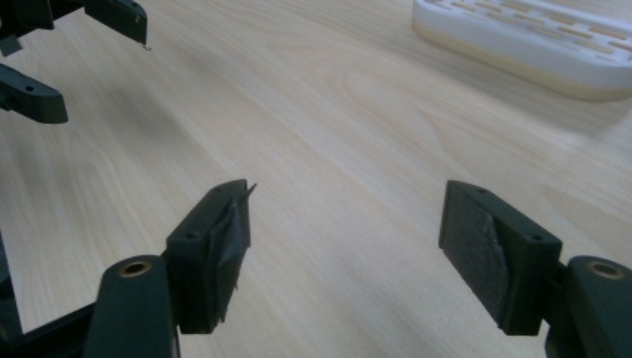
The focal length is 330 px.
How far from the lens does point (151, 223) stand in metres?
0.201

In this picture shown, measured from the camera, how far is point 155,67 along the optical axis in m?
0.301

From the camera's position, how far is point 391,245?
6.61 inches

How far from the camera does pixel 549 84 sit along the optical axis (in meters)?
0.206

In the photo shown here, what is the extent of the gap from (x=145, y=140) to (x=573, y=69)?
11.41 inches

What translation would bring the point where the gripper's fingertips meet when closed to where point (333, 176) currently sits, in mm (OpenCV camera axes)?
(2, -8, 86)

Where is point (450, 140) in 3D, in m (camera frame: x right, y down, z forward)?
(0.083, -0.023, 0.199)

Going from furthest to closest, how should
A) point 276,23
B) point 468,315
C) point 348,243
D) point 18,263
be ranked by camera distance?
point 276,23 > point 18,263 > point 348,243 > point 468,315

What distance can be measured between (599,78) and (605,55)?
3.0 centimetres

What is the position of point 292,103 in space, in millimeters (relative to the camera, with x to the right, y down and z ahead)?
(-17, -56, 243)

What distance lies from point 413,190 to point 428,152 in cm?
2.9

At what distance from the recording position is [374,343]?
143 mm

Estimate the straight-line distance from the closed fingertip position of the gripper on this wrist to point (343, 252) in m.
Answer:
0.066

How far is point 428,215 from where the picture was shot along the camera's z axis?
0.570 ft

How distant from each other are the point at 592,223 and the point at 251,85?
0.776 feet

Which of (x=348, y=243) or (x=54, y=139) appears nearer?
(x=348, y=243)

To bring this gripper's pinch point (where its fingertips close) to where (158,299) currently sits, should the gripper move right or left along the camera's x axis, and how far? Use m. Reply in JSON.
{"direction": "left", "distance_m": 0.036}

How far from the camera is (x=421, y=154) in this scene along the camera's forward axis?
0.197 meters

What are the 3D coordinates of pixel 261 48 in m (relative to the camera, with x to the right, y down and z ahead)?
(-0.049, -0.118, 0.292)

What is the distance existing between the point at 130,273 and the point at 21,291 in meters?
0.191

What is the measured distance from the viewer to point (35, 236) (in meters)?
0.210

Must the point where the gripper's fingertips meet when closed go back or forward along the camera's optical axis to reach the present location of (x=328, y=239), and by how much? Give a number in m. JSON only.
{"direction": "forward", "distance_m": 0.063}

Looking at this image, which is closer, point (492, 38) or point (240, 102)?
point (492, 38)

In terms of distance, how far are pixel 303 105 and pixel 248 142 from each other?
0.049 m

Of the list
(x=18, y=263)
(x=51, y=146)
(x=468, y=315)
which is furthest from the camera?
(x=51, y=146)

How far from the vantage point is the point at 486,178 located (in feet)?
0.593

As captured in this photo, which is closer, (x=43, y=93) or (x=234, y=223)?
(x=234, y=223)
